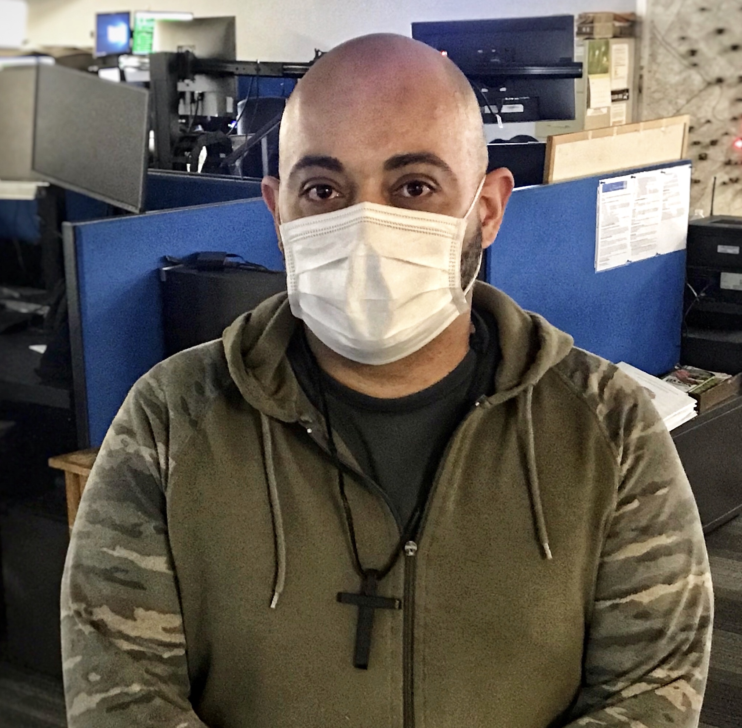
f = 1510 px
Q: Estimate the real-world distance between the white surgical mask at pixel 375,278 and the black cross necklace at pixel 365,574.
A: 210 mm
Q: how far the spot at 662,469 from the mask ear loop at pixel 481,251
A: 211 mm
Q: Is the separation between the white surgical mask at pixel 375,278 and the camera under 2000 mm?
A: yes
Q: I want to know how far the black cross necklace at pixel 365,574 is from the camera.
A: 1052 mm
